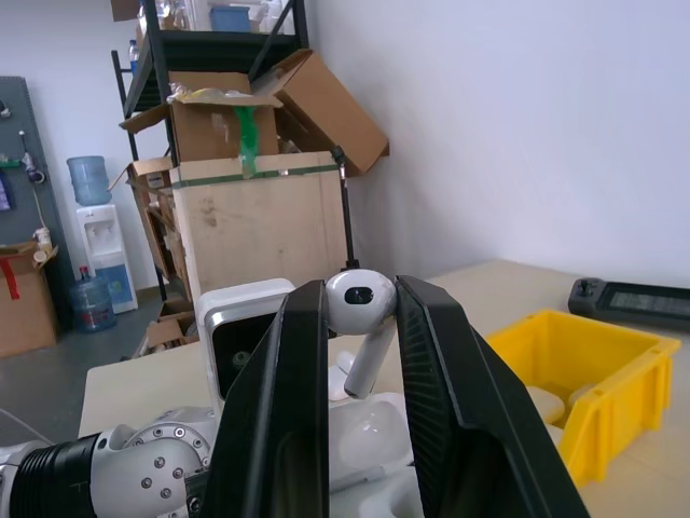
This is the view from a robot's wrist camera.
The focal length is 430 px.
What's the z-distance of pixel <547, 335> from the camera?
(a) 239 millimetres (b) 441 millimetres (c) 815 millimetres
(b) 441 millimetres
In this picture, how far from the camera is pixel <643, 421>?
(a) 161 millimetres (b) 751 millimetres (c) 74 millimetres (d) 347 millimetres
(d) 347 millimetres
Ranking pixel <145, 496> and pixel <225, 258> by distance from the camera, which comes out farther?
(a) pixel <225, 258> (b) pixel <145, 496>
(a) pixel <225, 258>
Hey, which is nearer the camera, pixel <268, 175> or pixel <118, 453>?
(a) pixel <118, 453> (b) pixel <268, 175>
(a) pixel <118, 453>
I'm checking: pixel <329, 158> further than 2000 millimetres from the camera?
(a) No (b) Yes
(a) No
